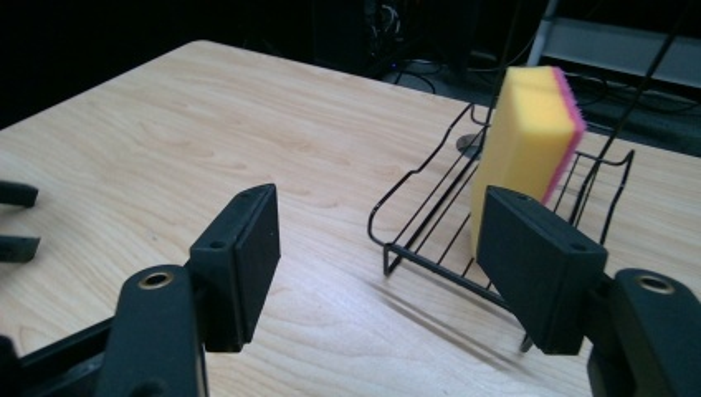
[request] Can you tell if the spot at pixel (321, 376) is more than 0.5 m away from the camera? Reply YES or NO.
[reply] NO
[request] In this photo, does the spot at pixel (675, 80) lie less than 3.2 m from the point the shot was taken from? Reply YES or NO.
[reply] YES
[request] Depth to the spot at pixel (668, 171), please.
[reply] 0.352 m
[request] What is the distance between the camera and the spot at pixel (331, 366)?
[reply] 0.237 m
